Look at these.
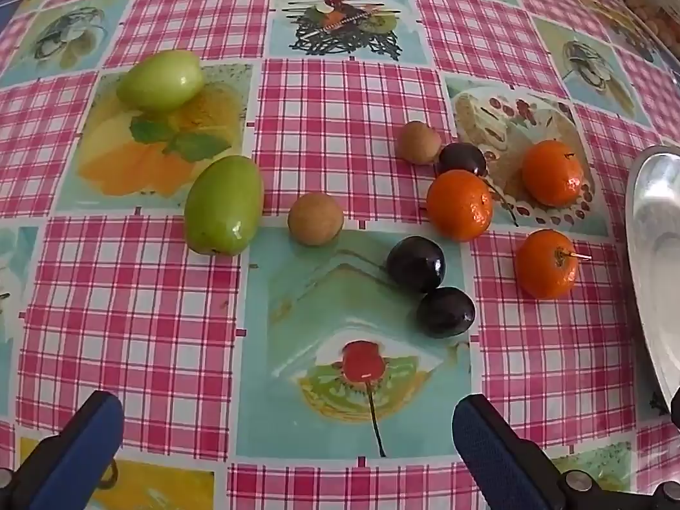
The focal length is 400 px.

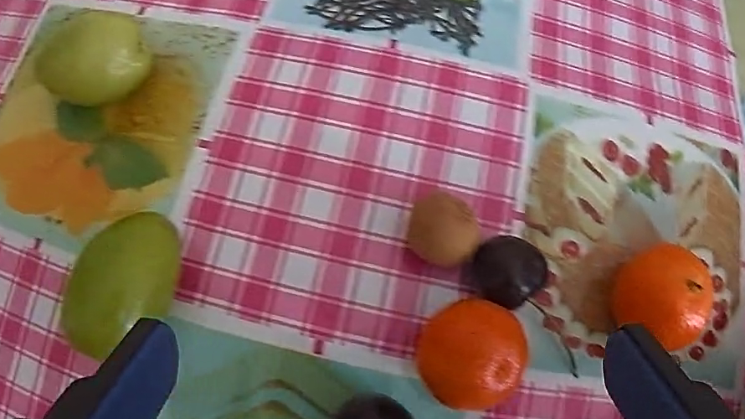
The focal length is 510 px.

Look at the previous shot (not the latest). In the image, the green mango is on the left.
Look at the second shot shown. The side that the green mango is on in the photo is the left.
